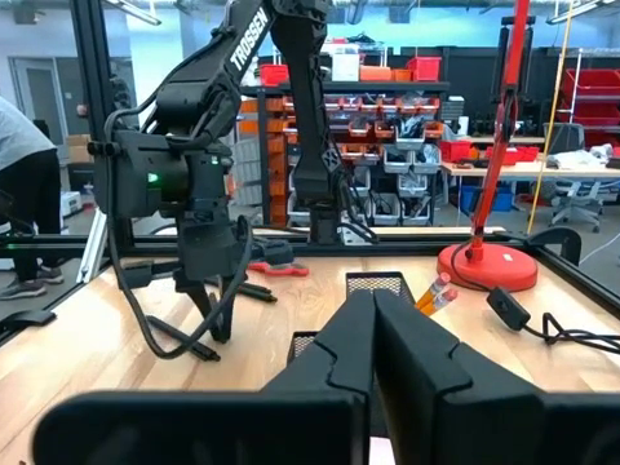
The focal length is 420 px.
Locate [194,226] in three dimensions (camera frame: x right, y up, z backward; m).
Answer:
(-0.114, 0.006, -0.416)

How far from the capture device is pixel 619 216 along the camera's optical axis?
12.139 feet

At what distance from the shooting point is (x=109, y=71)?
2.202ft

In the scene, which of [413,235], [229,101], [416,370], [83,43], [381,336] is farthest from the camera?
[413,235]

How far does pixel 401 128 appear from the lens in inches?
85.37

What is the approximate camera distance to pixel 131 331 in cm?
50.4

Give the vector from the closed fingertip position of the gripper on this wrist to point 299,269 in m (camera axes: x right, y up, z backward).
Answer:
(-0.032, -0.041, -0.565)

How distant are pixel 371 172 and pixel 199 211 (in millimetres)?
1985

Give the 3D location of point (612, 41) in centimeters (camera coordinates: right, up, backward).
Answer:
(324.1, 203.9, -425.7)

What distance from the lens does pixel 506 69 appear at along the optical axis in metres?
0.428

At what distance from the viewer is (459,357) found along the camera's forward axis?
66 millimetres

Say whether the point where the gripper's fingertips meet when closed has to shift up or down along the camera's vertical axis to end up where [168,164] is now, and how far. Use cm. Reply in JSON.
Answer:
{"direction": "up", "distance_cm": 8.2}

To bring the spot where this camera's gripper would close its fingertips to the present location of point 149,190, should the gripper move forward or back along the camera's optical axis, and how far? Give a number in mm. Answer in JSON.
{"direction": "forward", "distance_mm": 265}

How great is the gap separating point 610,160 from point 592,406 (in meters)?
2.829

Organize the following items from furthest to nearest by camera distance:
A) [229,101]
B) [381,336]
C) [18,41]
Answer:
1. [18,41]
2. [229,101]
3. [381,336]

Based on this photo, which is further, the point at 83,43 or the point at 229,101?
the point at 83,43

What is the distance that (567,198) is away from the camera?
3.551 m

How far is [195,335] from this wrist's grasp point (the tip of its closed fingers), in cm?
36.7

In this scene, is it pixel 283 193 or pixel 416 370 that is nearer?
pixel 416 370

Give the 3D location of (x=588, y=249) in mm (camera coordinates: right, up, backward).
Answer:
(2087, -131, -3001)

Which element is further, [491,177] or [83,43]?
[83,43]

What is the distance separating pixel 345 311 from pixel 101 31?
0.735m

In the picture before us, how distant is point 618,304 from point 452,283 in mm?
210

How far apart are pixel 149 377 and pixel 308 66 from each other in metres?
0.454

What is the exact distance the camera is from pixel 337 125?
230.8cm

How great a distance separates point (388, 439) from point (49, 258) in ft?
2.296

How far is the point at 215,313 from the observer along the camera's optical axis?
1.431ft
